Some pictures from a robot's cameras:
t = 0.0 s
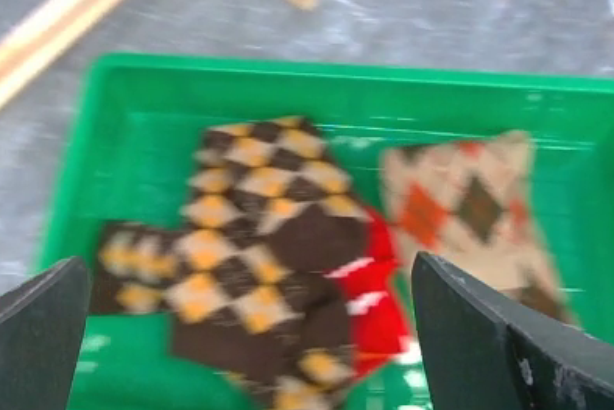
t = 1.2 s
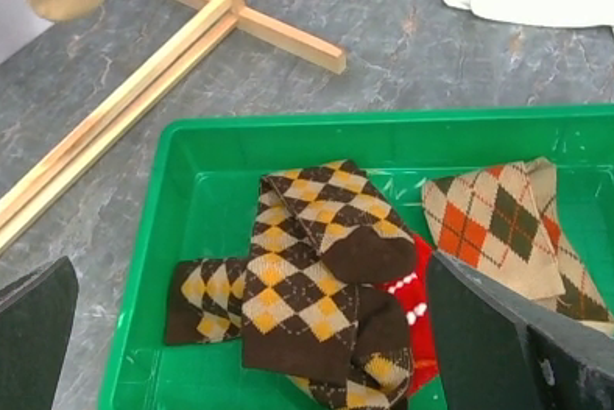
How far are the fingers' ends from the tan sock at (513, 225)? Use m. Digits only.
0.335
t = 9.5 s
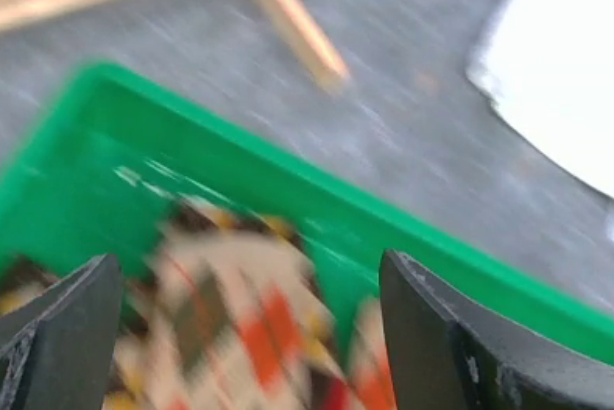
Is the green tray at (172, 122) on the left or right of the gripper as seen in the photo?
left
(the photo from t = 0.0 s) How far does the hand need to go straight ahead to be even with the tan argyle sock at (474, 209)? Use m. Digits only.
0.159
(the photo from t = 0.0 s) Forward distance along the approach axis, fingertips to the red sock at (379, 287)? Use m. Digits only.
0.114
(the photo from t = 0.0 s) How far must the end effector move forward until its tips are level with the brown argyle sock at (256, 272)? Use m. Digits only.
0.106
